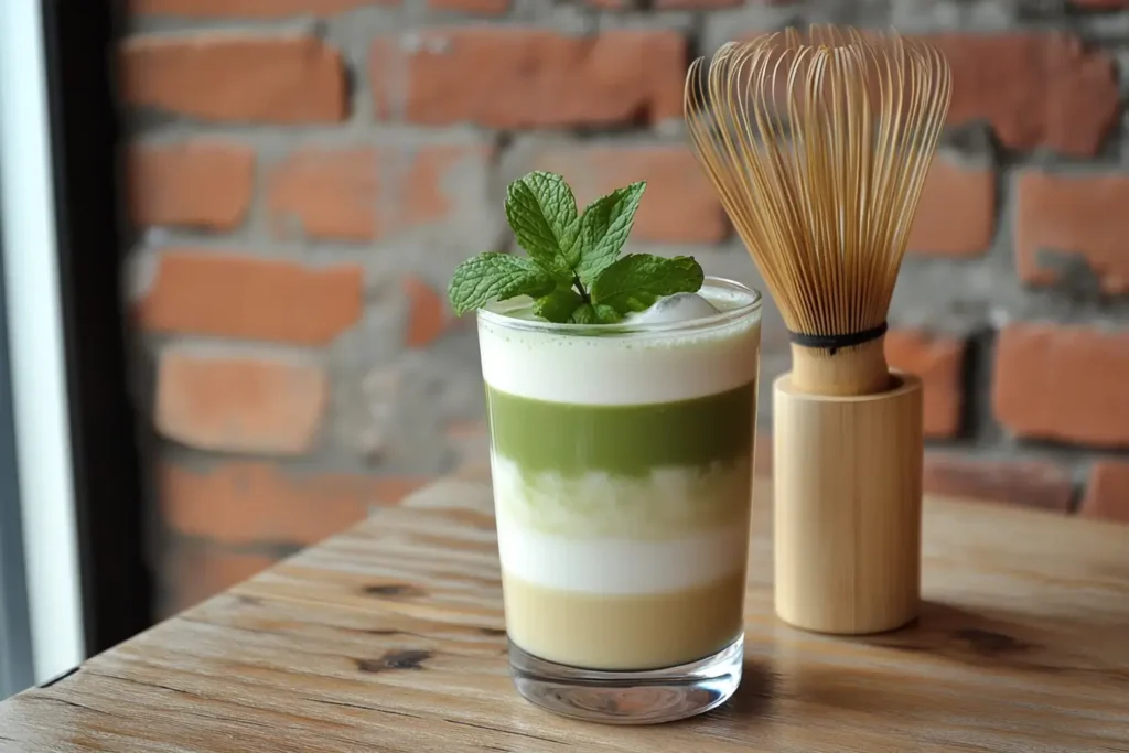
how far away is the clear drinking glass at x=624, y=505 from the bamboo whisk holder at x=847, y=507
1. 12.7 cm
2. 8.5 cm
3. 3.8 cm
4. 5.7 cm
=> 2
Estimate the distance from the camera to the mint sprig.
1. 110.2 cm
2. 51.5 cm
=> 2
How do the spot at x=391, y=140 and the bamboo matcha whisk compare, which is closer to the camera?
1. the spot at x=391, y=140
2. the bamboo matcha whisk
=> 2
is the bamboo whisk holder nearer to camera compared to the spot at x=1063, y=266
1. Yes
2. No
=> 1
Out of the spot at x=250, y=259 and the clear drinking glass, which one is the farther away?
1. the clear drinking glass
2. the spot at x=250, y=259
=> 2
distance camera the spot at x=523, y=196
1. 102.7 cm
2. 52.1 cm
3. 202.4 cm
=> 2
